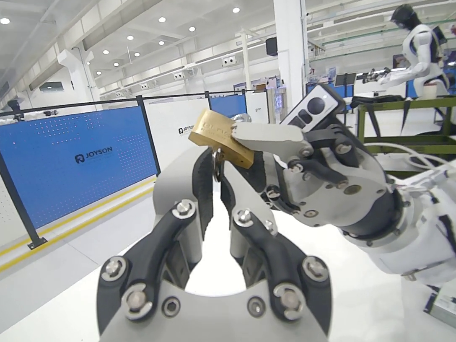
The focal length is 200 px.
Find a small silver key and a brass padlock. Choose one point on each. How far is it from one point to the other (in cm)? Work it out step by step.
Small silver key: pixel (219, 158), depth ~ 13.3 cm
Brass padlock: pixel (214, 133), depth ~ 13.0 cm
Gap across the image ~ 1.6 cm
Depth gap = 13.3 - 13.0 = 0.3 cm
Total distance = sqrt(gap across the image**2 + depth gap**2) = sqrt(1.6**2 + 0.3**2) = 1.6 cm
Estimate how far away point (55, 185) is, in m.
1.745
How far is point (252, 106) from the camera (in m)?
4.795
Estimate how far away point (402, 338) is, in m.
0.258
